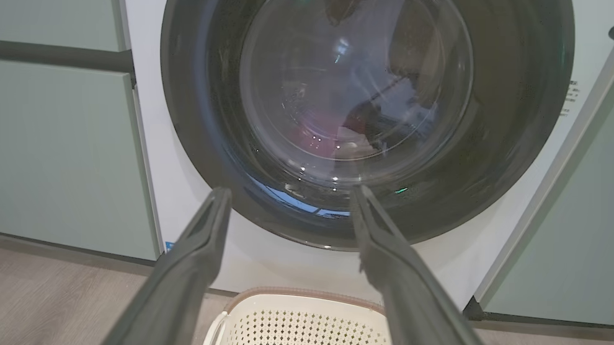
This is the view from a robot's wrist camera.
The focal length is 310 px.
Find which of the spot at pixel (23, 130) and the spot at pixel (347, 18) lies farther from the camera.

the spot at pixel (23, 130)

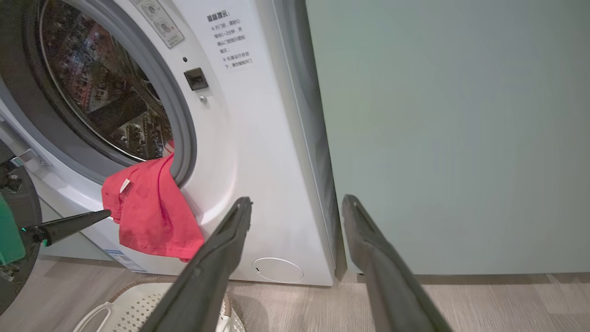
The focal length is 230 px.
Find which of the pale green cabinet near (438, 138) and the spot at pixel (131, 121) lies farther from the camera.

the spot at pixel (131, 121)

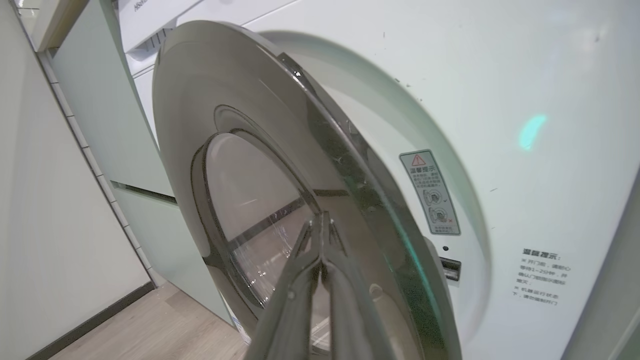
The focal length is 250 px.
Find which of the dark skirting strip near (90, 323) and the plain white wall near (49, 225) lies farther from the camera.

the dark skirting strip

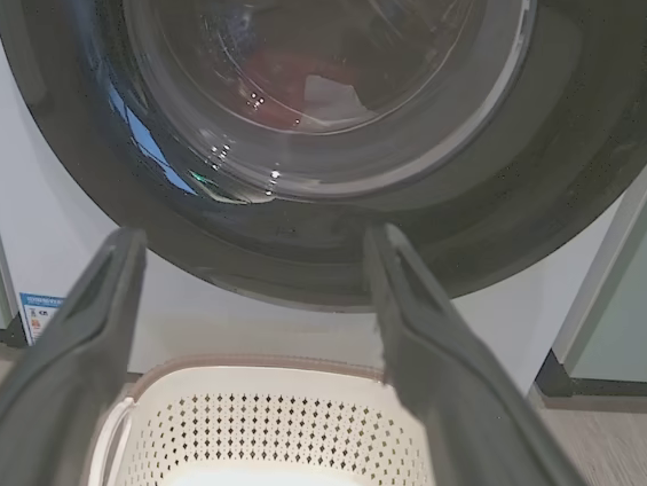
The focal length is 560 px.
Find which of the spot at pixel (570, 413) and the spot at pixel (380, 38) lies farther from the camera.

the spot at pixel (570, 413)

